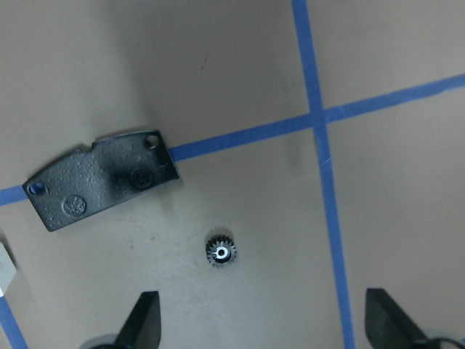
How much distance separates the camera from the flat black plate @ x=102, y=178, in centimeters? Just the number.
21.5
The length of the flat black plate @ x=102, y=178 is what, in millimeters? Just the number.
91
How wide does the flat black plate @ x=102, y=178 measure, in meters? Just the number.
0.041
